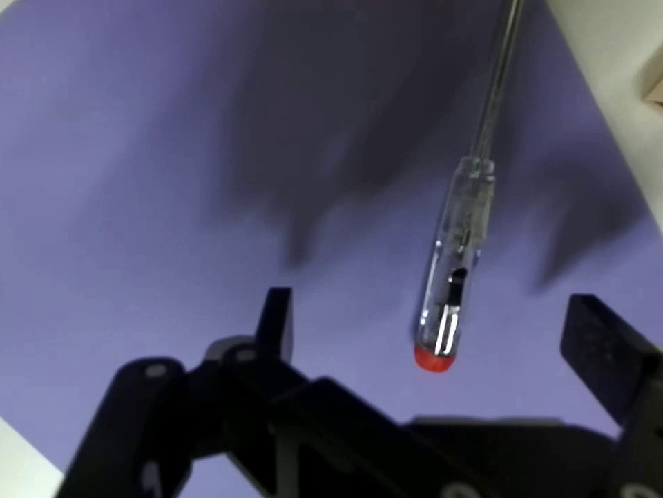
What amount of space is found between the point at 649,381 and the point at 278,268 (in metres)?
0.122

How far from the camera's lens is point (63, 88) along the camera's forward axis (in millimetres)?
168

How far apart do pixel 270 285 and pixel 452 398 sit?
0.087 metres

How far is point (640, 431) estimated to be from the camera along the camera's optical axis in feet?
0.278

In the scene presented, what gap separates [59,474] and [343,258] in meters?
0.166

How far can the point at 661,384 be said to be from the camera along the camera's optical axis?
98 millimetres

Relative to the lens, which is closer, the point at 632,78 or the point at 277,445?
the point at 277,445

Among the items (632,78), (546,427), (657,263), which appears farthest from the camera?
(657,263)

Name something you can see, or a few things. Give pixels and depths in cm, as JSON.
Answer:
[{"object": "screwdriver", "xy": [471, 201], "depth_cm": 17.2}]

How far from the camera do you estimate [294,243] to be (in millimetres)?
184

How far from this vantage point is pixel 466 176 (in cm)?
17.1

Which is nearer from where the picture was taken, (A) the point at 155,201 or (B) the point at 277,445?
(B) the point at 277,445

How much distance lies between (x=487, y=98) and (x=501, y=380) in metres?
0.110

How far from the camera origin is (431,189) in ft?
0.574

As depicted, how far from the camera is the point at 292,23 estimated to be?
0.519ft

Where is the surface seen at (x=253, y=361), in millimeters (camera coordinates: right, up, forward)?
(-17, -25, 113)

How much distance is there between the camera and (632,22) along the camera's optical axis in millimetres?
154

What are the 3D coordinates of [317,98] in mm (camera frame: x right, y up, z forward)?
(-5, 49, 166)
